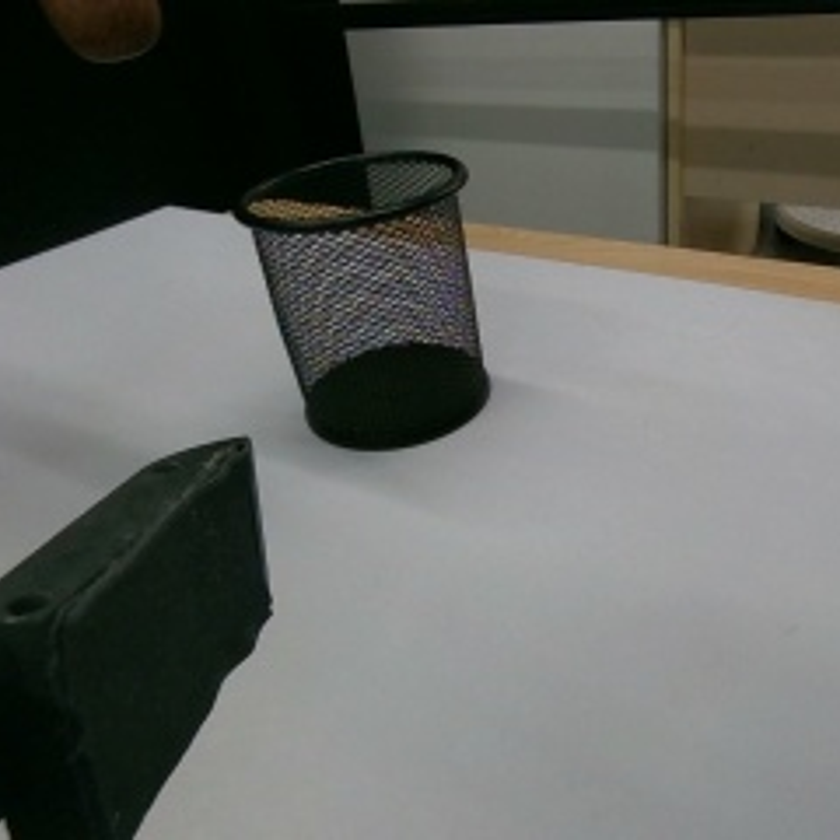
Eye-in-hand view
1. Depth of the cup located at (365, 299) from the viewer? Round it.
around 28 cm
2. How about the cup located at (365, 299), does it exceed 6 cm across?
yes
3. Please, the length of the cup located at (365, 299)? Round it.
around 13 cm
